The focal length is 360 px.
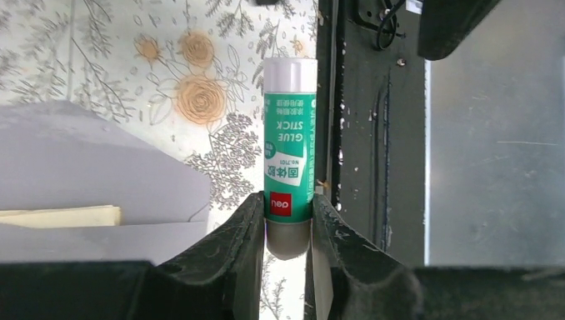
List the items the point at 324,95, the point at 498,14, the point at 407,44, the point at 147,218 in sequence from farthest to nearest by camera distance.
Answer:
the point at 498,14, the point at 407,44, the point at 324,95, the point at 147,218

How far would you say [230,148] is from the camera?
302 millimetres

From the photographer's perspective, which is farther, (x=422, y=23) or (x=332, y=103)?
(x=332, y=103)

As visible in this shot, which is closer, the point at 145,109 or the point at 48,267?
the point at 48,267

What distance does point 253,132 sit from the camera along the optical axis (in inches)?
12.33

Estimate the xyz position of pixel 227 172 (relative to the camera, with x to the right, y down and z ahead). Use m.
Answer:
(-0.045, 0.011, 0.300)

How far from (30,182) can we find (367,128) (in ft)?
0.95

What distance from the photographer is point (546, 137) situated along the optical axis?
1.771 feet

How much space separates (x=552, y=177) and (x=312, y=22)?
1.525ft

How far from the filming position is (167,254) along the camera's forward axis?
0.27 meters

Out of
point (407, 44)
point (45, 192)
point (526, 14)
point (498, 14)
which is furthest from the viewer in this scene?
point (526, 14)

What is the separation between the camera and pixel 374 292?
42 millimetres

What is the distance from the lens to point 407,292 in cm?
3.7

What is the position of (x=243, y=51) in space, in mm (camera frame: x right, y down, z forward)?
(-34, -95, 314)

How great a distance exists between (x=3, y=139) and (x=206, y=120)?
13.3 cm

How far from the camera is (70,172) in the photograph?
0.812 feet

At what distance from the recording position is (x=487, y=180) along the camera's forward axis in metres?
0.46

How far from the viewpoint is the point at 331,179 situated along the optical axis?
357 millimetres

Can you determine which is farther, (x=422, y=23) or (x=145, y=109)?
(x=145, y=109)

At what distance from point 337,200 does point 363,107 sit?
0.10 m

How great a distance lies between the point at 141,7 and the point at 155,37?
0.02m

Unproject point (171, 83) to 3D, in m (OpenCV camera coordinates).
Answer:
(-0.087, -0.060, 0.283)

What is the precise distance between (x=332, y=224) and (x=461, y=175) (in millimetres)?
389
